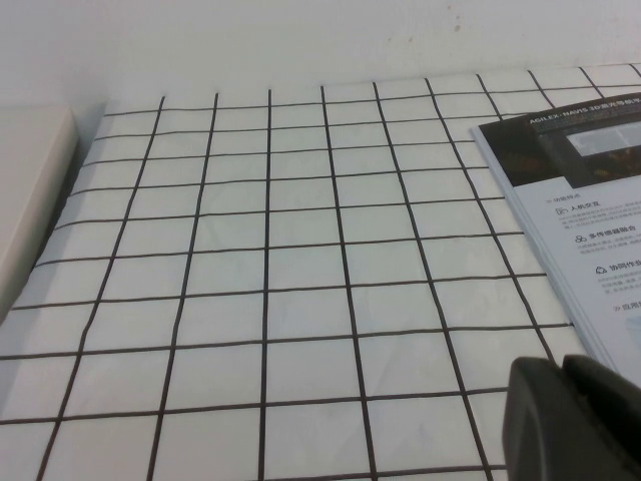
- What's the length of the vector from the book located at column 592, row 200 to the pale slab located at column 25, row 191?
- 34.8 centimeters.
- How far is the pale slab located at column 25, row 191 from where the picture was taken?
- 37.3 centimeters.
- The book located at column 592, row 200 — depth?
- 37.6 centimeters.
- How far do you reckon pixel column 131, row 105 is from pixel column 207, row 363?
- 24.9 centimeters.
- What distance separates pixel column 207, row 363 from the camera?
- 29.3 centimeters.
